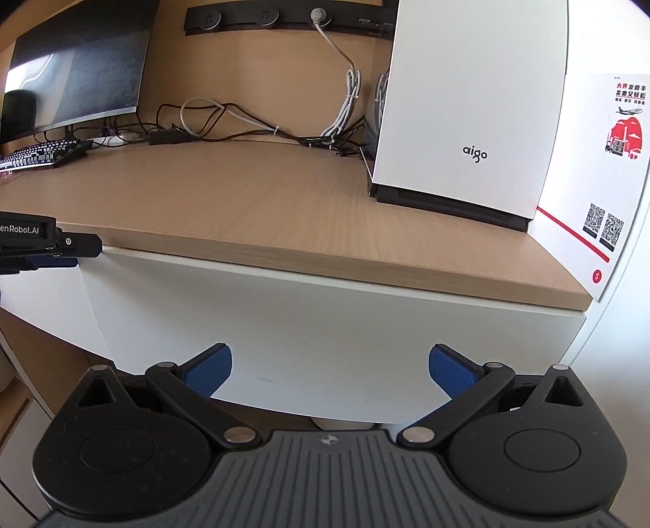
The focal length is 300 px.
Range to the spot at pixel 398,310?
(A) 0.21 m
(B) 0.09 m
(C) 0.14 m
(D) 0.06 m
A
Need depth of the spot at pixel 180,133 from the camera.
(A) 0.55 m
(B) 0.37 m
A
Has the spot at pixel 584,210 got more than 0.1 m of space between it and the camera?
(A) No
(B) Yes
B
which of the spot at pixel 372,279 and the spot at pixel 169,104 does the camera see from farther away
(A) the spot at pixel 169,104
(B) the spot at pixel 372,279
A
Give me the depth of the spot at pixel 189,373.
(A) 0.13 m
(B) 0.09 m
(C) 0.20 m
B
